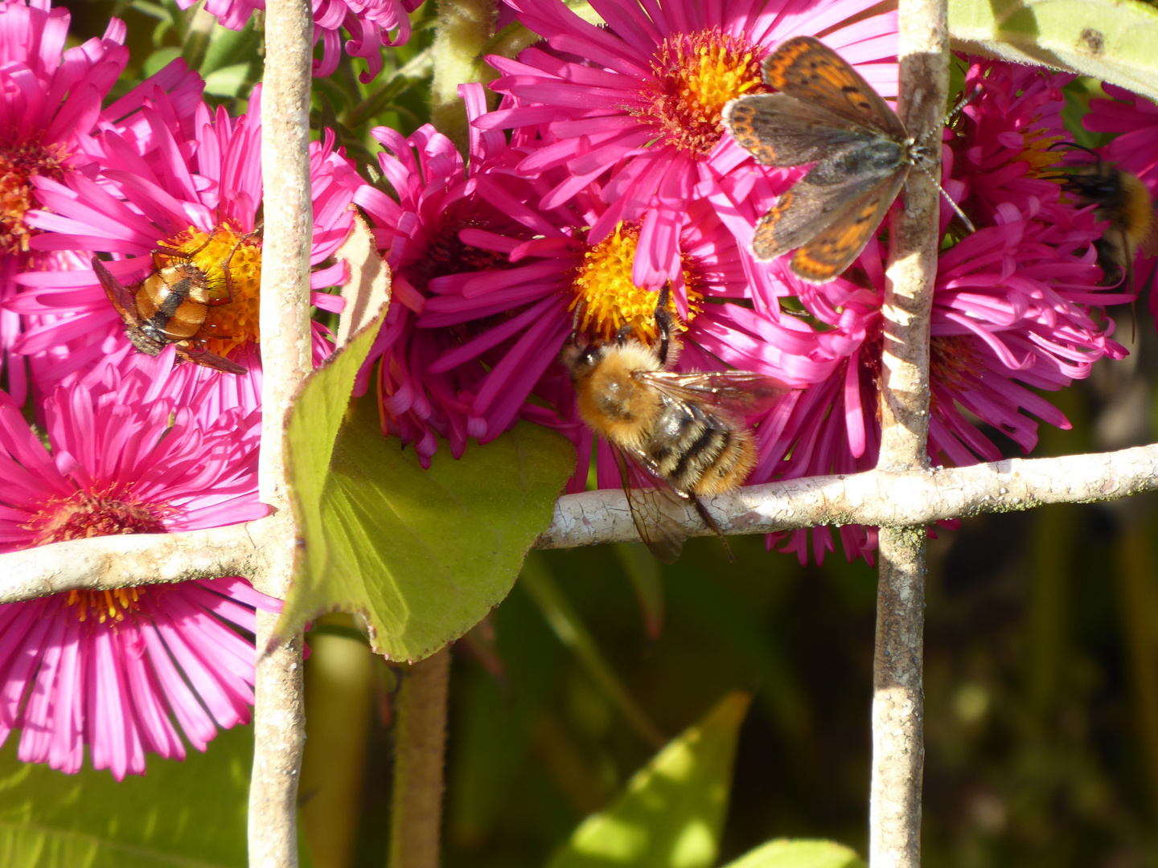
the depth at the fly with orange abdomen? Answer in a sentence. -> From where the picture was taken, the fly with orange abdomen is about 10 cm away.
